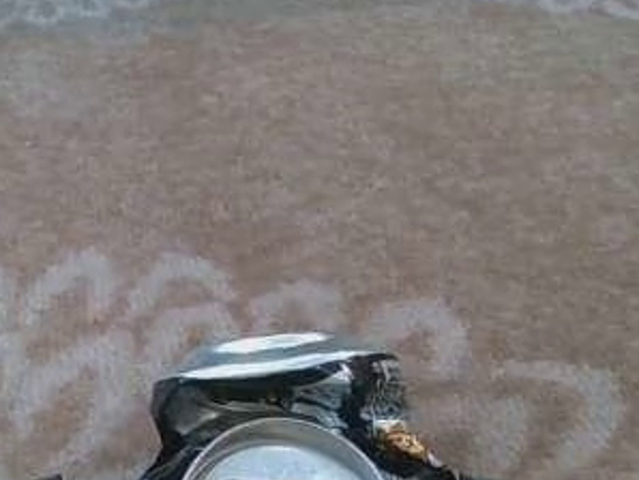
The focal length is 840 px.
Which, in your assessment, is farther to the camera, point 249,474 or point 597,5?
point 597,5

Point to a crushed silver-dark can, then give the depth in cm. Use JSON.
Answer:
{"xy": [275, 421], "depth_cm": 19.7}

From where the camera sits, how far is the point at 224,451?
19.3 centimetres

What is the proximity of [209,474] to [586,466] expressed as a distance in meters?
0.11

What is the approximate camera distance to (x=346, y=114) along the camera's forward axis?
0.44 metres

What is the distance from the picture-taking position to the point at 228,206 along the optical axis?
1.180 ft

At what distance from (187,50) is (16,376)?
29.8 cm

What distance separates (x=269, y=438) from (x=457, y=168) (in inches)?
8.80

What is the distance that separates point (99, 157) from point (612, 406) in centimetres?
25.2

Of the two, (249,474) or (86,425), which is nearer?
(249,474)

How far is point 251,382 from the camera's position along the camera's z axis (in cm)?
20.4

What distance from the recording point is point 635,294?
312 millimetres

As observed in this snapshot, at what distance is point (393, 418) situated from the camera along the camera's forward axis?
207 millimetres

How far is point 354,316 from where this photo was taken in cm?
29.8

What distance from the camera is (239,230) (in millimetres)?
344

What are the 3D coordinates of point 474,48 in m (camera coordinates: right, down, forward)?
(0.090, -0.112, 0.518)

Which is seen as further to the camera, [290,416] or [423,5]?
[423,5]

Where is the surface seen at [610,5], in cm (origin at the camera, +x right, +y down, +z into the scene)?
(18.6, -15.1, 58.0)
